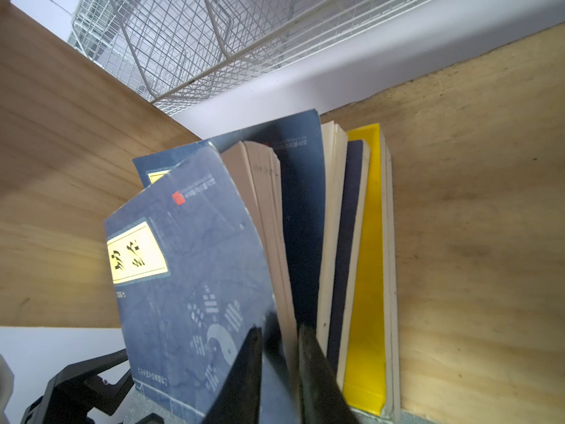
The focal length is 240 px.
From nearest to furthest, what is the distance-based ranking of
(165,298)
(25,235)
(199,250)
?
(199,250)
(165,298)
(25,235)

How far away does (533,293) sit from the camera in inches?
4.45

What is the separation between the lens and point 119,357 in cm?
24.0

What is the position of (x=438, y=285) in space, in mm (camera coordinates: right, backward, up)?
(86, -134, -38)

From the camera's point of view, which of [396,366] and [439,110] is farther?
[439,110]

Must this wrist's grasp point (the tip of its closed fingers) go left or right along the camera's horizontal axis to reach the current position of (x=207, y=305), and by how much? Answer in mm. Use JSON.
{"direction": "left", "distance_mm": 35}

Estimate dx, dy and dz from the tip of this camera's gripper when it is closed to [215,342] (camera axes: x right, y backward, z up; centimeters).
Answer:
(-3.0, -2.2, -1.2)

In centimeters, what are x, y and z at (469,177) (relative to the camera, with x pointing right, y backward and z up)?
(10.5, -13.5, 1.8)

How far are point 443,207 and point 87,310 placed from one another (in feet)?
0.88

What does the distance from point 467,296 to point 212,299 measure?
0.13 metres

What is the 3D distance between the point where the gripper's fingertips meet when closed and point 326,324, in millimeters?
35

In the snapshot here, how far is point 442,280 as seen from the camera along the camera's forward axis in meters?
0.13

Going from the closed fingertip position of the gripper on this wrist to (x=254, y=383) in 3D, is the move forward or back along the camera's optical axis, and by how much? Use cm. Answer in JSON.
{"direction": "back", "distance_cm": 2.5}

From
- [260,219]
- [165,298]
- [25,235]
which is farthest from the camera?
[25,235]

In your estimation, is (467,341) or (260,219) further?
(467,341)

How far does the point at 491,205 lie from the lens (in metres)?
0.13

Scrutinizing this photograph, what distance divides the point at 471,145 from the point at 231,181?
13.8 cm

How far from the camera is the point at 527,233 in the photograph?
0.12 meters

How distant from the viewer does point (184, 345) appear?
0.14 m

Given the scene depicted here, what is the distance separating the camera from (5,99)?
156mm

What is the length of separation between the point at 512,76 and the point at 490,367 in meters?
0.15

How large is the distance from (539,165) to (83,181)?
298 millimetres

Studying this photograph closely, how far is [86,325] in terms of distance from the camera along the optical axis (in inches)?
7.53

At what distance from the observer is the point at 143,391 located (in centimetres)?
16.7

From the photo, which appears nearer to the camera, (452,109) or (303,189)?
(303,189)

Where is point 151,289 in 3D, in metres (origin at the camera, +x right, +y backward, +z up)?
(-0.084, -0.153, -0.046)

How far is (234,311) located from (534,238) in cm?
14.5
